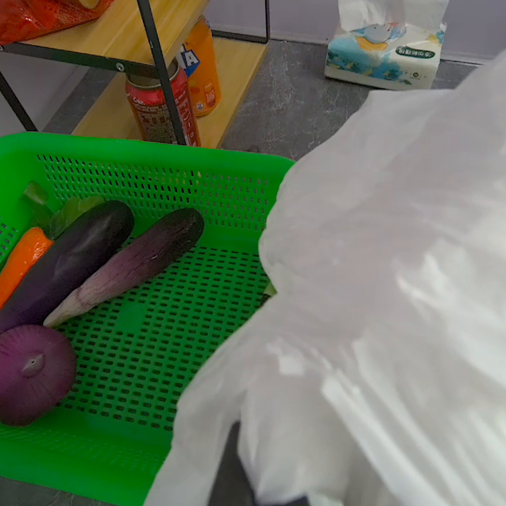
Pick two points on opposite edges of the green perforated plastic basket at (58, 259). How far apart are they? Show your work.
Actual size: about 26.6 cm
Opposite edges: (5, 477), (89, 137)
Apparent size = sqrt((89 - 5)^2 + (477 - 137)^2) = 350 px
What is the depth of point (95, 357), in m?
0.371
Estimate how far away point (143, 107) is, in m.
0.395
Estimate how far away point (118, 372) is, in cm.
36.5
